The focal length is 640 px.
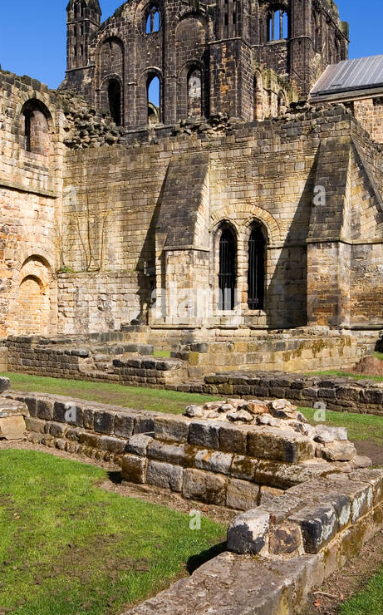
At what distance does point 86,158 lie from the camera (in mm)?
23571

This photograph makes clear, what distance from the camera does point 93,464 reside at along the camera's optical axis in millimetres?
7119

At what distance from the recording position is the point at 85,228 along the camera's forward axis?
76.5 ft

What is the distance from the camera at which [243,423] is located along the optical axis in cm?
630

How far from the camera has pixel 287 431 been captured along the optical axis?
587 centimetres

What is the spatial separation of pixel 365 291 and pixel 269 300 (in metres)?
2.97

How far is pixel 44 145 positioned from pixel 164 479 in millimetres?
19700

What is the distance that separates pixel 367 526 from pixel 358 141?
16.0 m

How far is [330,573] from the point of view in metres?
4.17

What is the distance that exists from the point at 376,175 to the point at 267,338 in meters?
7.39

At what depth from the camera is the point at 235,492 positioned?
220 inches

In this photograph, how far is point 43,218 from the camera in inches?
918

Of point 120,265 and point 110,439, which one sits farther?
point 120,265

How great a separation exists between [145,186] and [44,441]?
592 inches

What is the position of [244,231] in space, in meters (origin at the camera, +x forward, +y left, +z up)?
(20.11, -1.65, 2.34)

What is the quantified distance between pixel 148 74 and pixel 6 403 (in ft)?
119

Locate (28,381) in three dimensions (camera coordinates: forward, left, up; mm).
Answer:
(13652, 3474, -1597)

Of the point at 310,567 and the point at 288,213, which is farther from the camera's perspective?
the point at 288,213

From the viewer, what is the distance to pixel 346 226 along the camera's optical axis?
1798cm

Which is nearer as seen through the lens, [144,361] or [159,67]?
[144,361]

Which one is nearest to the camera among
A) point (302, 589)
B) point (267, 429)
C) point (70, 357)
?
point (302, 589)

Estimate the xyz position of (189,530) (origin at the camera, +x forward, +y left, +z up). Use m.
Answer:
(5.10, 0.01, -1.81)

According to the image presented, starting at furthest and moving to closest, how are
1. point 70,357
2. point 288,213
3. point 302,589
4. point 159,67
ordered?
point 159,67, point 288,213, point 70,357, point 302,589
